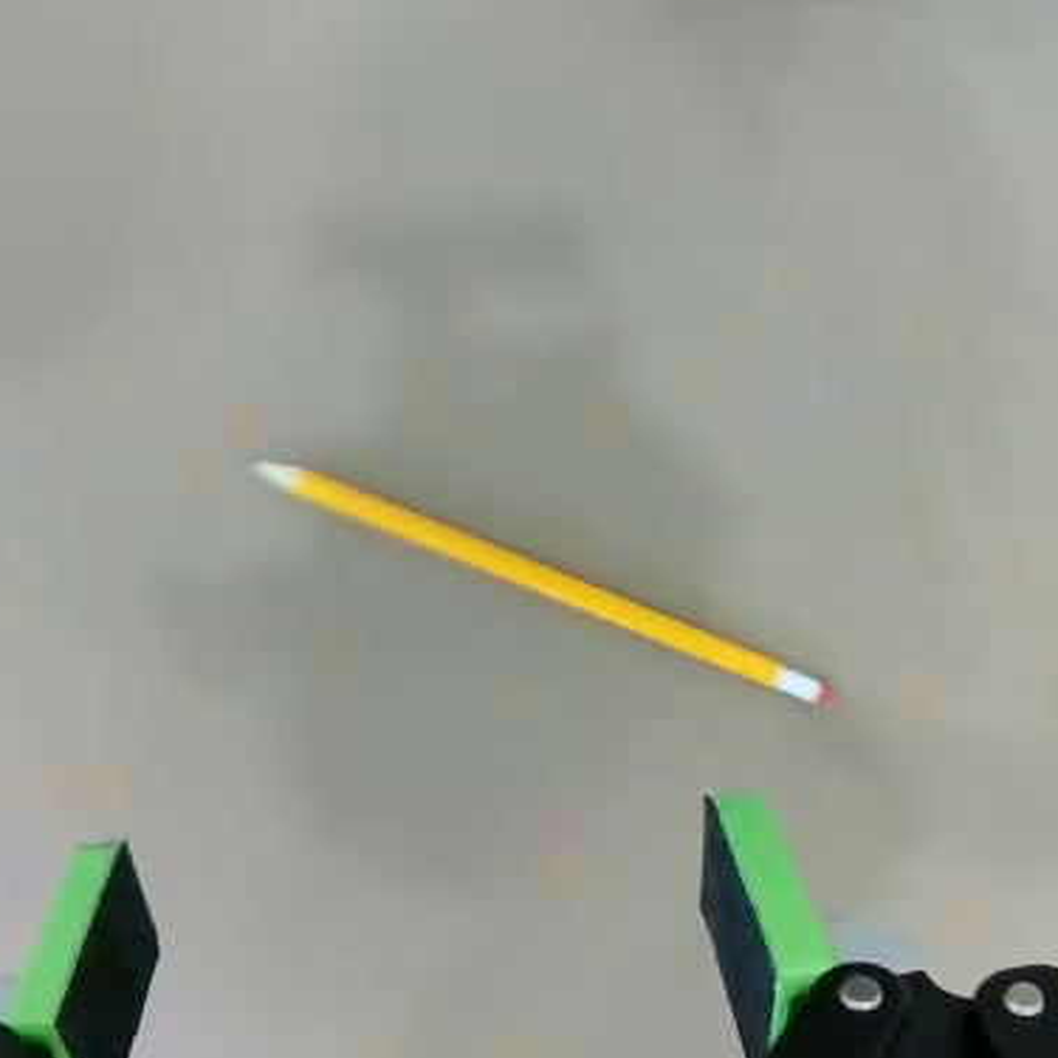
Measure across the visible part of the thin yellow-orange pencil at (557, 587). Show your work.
Real span ≈ 18.7 cm
Opposite edges: (255, 464), (830, 698)
Span in the image = √((830 − 255)² + (698 − 464)²) = 621 px
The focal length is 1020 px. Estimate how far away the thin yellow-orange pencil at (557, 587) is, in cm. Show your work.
Depth = focal length × real span ÷ span in the image = 1020 × 18.7 ÷ 621 = 30.7 cm
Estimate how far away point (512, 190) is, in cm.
27.8
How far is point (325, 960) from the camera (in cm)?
33.6
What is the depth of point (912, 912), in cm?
30.4
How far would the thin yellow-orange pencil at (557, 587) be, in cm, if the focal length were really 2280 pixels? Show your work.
Depth = focal length × real span ÷ span in the image = 2280 × 18.7 ÷ 621 = 68.7 cm
